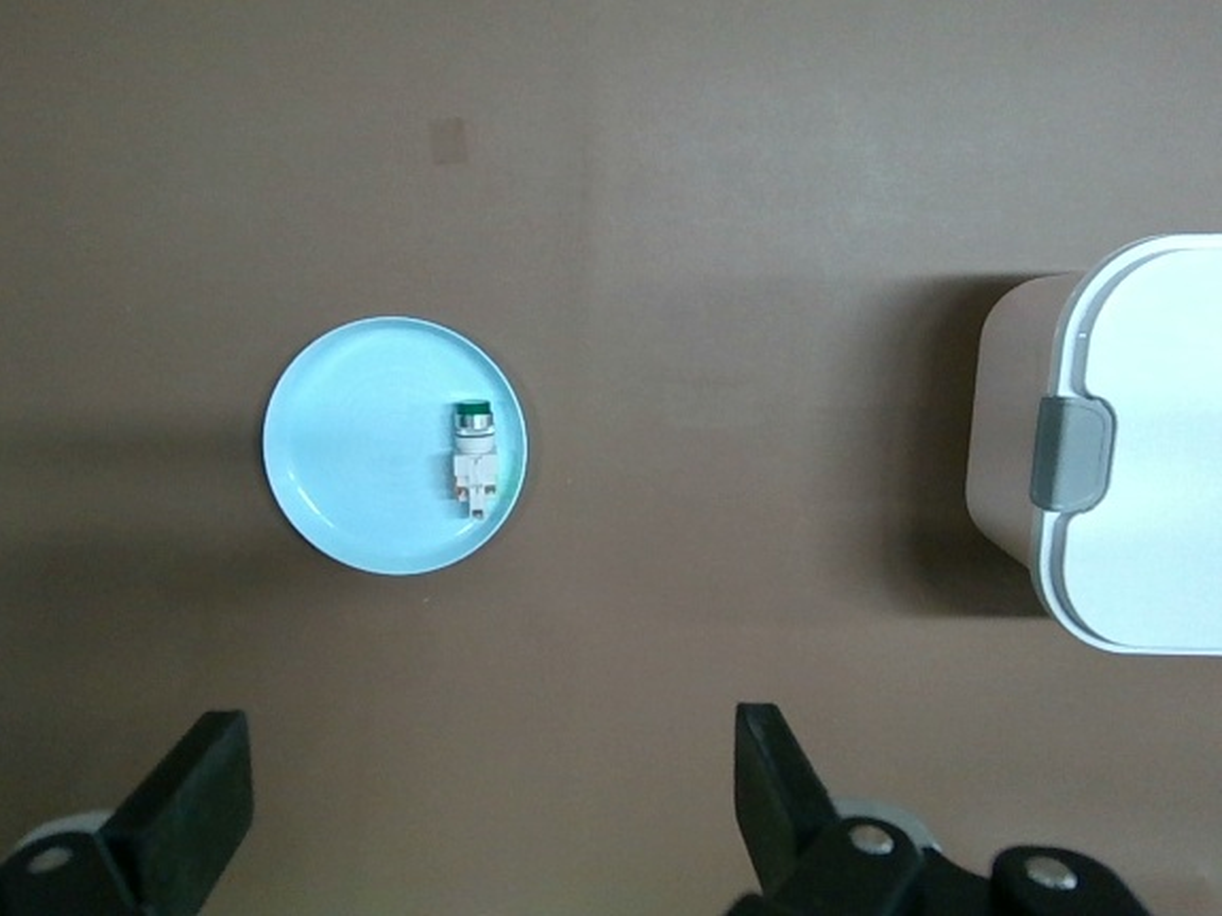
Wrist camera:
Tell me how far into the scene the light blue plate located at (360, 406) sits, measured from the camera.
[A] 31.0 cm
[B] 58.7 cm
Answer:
[B]
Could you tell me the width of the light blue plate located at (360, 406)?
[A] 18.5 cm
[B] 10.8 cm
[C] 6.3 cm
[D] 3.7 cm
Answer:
[A]
